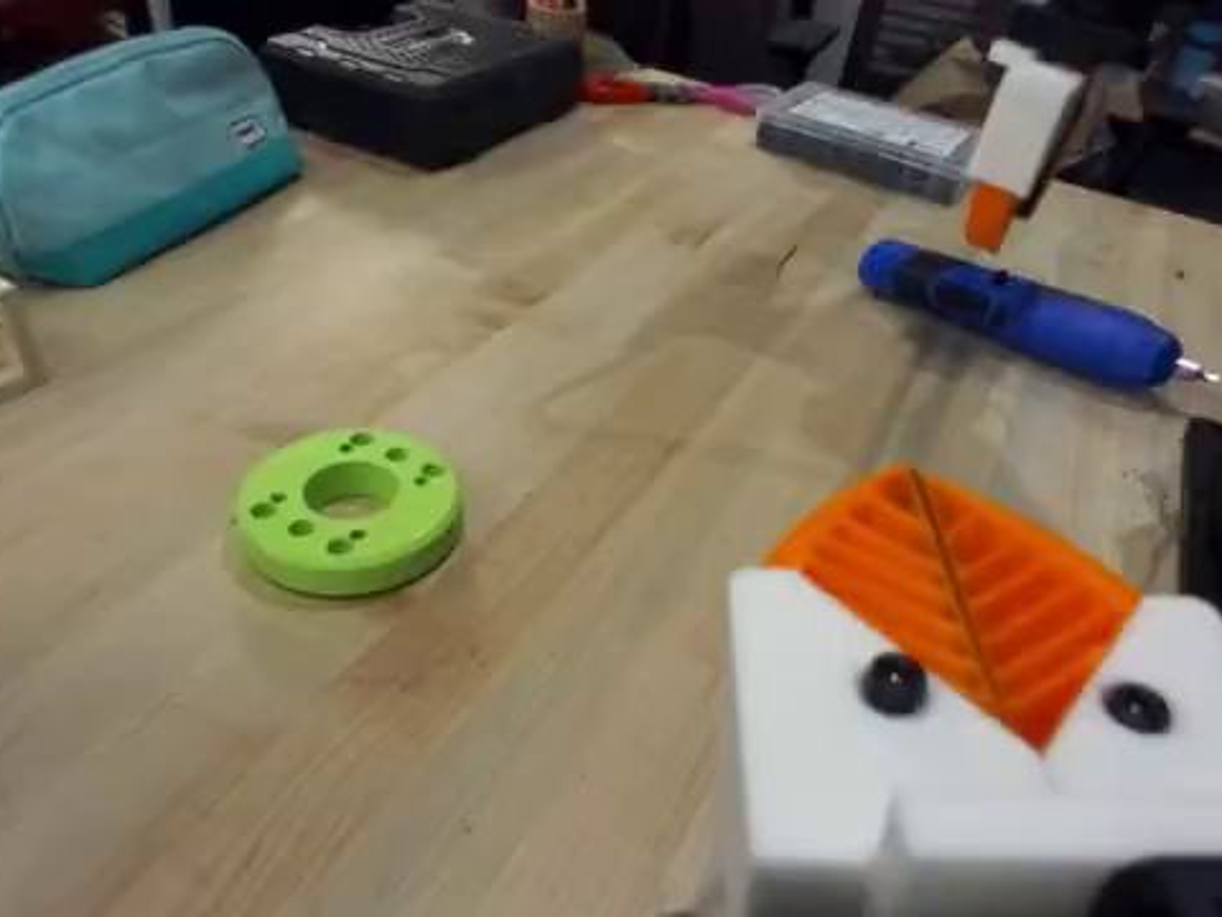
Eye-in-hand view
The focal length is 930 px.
the green disc at column 347, row 513 aperture needed	87 millimetres
